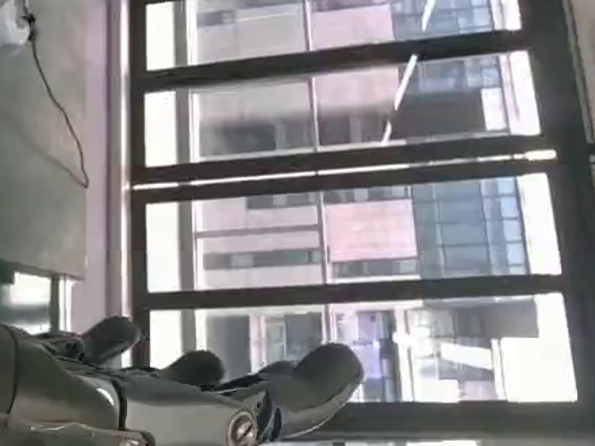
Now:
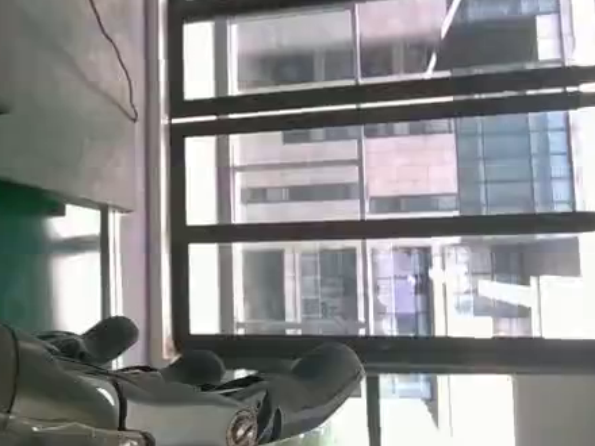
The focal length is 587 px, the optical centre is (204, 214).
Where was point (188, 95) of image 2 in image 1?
[150, 162]
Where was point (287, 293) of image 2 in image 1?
[253, 360]
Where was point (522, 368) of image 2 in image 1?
[488, 432]
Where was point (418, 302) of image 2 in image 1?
[384, 366]
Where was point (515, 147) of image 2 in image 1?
[470, 213]
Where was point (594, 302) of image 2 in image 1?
[552, 363]
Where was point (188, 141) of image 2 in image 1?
[149, 207]
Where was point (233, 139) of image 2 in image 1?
[195, 206]
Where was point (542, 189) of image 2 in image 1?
[498, 253]
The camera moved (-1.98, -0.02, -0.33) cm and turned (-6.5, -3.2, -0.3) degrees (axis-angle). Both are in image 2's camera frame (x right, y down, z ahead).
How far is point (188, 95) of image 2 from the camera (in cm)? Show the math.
Match in image 1: (150, 162)
Lens distortion: small
With the camera's turn undone = (150, 162) rotated by (6.5, 3.2, 0.3) degrees = (183, 94)
Parallax in x = 183 - 188 = -5 px, too small to triangulate
Depth ≈ 297.4 cm
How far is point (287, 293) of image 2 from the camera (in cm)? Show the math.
Match in image 1: (253, 360)
Lens distortion: small
With the camera's turn undone = (253, 360) rotated by (6.5, 3.2, 0.3) degrees = (284, 292)
Parallax in x = 284 - 287 = -3 px, too small to triangulate
Depth ≈ 269.1 cm
